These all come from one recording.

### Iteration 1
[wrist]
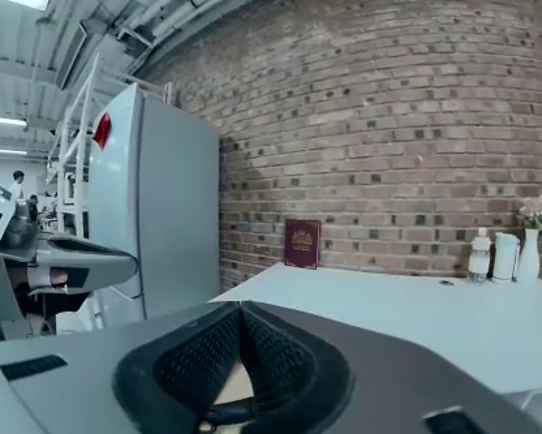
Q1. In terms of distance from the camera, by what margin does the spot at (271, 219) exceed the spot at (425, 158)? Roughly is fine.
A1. The difference in camera distance, the spot at (271, 219) minus the spot at (425, 158), is 321mm.

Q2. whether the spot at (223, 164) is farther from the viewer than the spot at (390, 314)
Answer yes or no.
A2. yes

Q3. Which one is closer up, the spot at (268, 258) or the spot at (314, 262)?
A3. Depth-wise, of the spot at (268, 258) and the spot at (314, 262), the nearer is the spot at (314, 262).


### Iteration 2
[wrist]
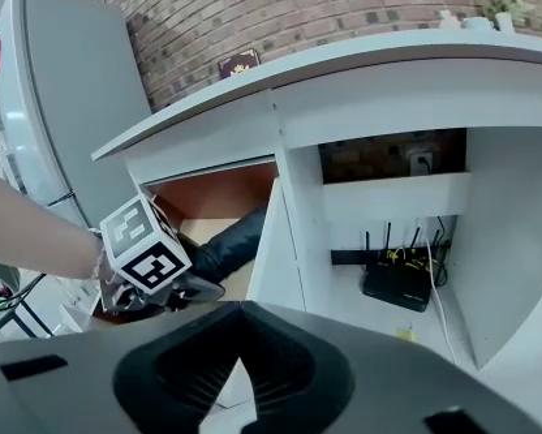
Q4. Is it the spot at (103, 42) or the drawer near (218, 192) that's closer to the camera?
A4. From the camera's viewpoint, the closer of the spot at (103, 42) and the drawer near (218, 192) is the drawer near (218, 192).

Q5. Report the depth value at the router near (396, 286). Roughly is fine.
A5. Looking through the camera, the router near (396, 286) is about 729mm away.

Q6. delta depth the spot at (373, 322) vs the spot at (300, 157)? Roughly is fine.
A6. The spot at (373, 322) is farther from the camera than the spot at (300, 157) by 343mm.

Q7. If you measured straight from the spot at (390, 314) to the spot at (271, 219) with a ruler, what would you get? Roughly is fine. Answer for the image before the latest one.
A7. Going straight from the spot at (390, 314) to the spot at (271, 219) covers 678mm.


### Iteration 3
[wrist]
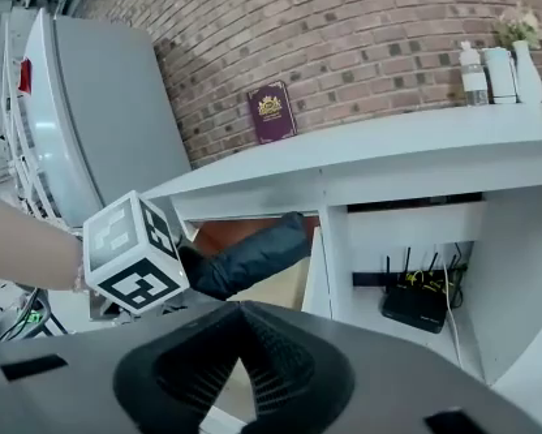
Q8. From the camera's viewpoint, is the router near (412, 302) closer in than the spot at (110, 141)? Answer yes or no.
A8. no

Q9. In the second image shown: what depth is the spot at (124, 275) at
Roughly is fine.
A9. The camera sees the spot at (124, 275) at a depth of 159mm.

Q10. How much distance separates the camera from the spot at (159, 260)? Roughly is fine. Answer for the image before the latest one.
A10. From the lens, the spot at (159, 260) is about 178mm away.

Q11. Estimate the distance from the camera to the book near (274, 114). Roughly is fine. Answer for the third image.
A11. The camera sees the book near (274, 114) at a depth of 714mm.

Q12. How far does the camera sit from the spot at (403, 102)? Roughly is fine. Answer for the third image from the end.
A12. Along the camera's viewing axis, the spot at (403, 102) is 713mm out.

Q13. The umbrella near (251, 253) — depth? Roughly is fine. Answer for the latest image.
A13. The umbrella near (251, 253) lies at roughly 248mm from the camera.

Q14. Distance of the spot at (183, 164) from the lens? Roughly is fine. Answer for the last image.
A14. The spot at (183, 164) is at a depth of 902mm.

